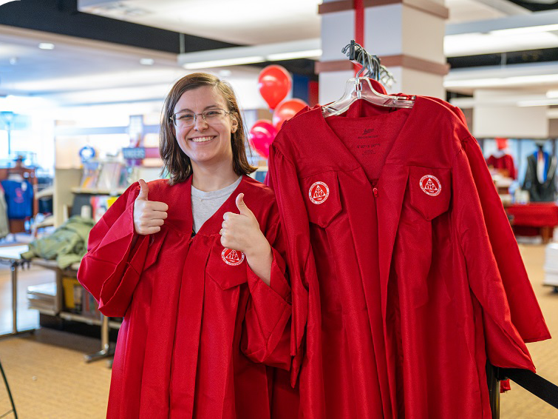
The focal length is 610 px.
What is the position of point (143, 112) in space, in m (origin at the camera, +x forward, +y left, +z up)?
(16.82, 3.74, 2.67)

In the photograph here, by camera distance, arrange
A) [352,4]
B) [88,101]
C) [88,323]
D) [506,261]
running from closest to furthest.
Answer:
[506,261], [352,4], [88,323], [88,101]

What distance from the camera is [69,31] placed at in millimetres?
8613

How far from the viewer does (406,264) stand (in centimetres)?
169

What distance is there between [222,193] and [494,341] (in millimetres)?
885

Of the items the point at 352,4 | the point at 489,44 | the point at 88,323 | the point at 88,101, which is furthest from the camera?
the point at 88,101

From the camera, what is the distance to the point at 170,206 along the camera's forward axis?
6.15ft

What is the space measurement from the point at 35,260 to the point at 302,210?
4309mm

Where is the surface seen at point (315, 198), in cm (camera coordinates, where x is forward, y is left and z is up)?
(180, -11, 3)

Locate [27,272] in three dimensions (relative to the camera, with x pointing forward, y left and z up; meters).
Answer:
(9.12, 3.76, -0.93)

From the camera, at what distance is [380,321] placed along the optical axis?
1.72 m

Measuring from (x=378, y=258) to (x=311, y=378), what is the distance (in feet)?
1.28

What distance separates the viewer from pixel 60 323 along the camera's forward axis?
6019 millimetres

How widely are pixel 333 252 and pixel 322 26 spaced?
294 centimetres

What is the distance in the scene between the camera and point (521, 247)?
11654mm

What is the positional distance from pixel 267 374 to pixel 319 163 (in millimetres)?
653

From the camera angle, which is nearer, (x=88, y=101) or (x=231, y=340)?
(x=231, y=340)

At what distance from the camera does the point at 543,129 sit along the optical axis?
16.4 m

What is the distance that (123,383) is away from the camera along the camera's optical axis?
5.81 ft

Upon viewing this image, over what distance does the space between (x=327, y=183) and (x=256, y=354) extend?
537 millimetres

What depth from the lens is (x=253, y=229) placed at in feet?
5.42

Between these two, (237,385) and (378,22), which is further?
(378,22)

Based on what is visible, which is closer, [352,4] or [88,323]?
[352,4]
